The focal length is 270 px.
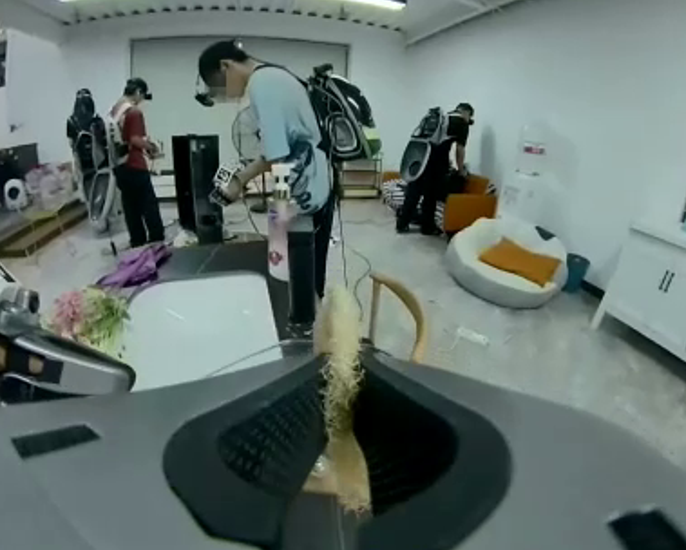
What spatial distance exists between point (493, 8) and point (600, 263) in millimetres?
2816

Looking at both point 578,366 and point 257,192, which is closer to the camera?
point 578,366

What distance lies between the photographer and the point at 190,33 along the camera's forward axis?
2775 millimetres

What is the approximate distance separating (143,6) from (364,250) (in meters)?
4.503

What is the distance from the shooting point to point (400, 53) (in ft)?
11.698

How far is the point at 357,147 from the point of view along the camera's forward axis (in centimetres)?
104.2

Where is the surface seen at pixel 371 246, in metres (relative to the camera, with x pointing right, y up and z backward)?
(0.287, 0.274, -2.702)

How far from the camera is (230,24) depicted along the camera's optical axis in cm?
285.1

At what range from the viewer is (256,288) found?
1.995ft

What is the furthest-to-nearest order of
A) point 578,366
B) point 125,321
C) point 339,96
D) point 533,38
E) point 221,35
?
point 221,35 > point 533,38 > point 578,366 > point 339,96 > point 125,321

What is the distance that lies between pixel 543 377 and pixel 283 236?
60.83 inches

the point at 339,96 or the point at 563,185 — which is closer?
the point at 339,96

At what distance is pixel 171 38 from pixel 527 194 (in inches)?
203.54

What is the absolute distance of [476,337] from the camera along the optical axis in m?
1.581

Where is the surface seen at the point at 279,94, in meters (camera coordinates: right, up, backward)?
(-0.251, 0.681, -0.895)

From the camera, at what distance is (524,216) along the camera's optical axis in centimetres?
210.1

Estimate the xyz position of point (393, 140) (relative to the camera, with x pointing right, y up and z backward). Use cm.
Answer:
(86.7, 227.8, -424.1)

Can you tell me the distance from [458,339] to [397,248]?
1.273 m

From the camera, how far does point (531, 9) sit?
157.7 cm

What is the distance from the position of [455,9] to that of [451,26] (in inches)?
10.28

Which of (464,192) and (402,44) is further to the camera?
(402,44)

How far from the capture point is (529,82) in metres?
1.931

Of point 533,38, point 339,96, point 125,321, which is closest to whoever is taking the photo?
point 125,321
